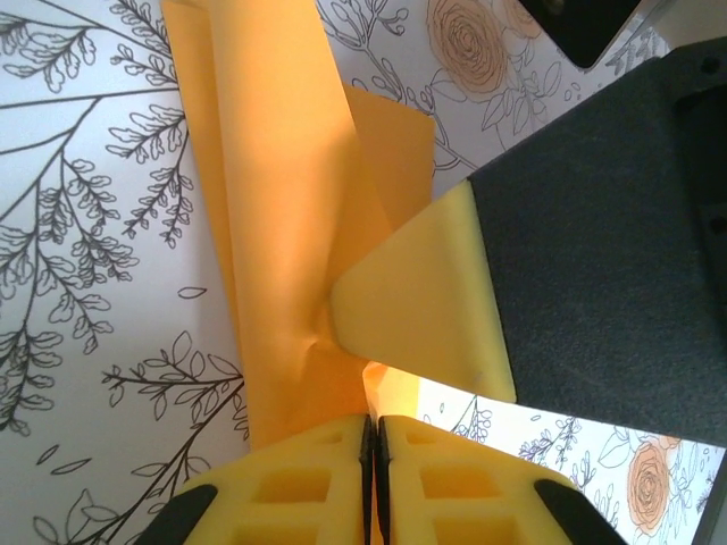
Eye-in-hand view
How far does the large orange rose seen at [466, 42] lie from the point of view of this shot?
About 150 millimetres
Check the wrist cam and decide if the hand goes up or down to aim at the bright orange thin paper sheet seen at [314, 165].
Up
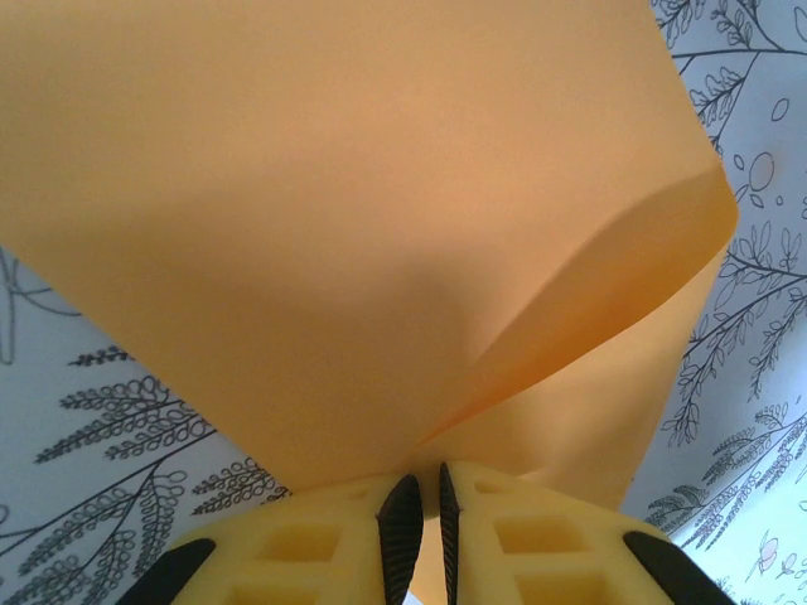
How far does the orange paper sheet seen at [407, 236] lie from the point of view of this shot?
About 80 millimetres
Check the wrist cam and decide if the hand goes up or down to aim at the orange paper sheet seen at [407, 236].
Up
